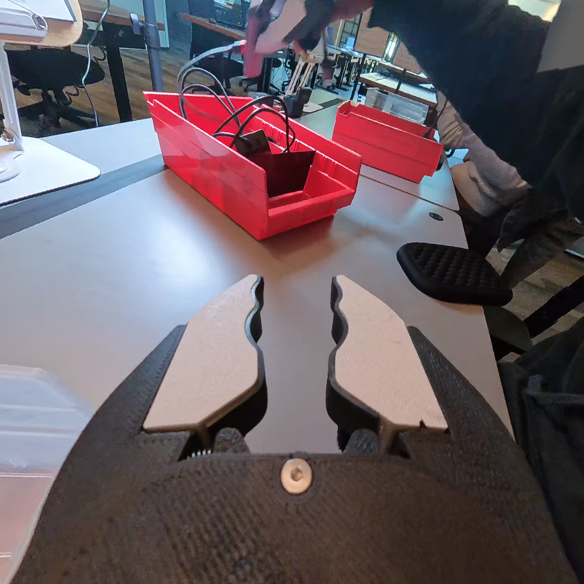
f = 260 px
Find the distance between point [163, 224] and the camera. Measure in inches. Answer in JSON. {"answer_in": 14.2}
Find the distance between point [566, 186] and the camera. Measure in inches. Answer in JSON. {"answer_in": 12.6}
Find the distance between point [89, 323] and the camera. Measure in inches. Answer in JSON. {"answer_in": 9.4}
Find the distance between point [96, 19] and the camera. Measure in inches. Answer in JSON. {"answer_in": 54.8}
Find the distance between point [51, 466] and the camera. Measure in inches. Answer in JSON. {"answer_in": 6.5}
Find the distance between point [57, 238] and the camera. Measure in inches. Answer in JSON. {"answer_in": 11.9}
